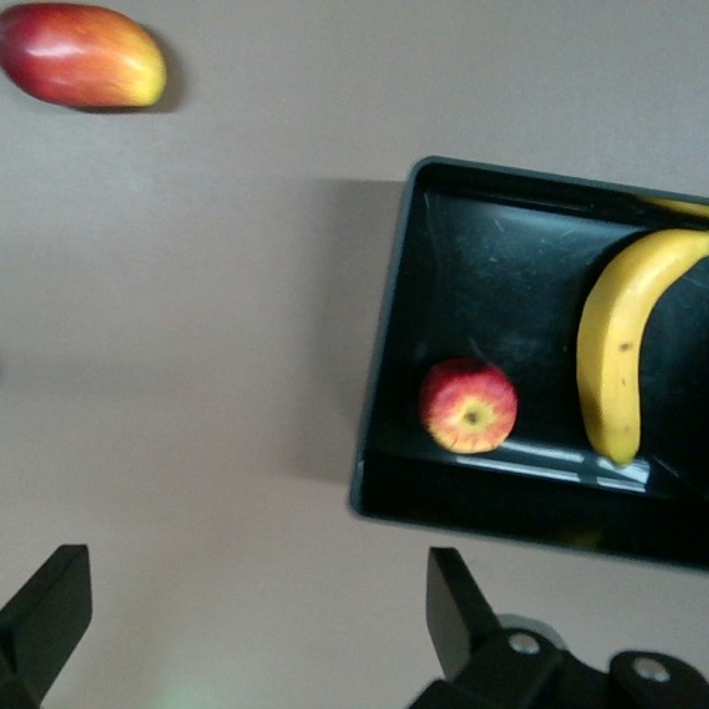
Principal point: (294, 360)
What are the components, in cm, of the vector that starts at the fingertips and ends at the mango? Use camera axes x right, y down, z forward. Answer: [-13.2, -26.5, 21.2]
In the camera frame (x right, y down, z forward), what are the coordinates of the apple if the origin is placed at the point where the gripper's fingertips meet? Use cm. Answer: [13.4, -3.0, 24.4]
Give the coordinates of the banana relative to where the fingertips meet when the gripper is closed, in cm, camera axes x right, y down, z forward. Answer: [24.6, -8.2, 24.5]
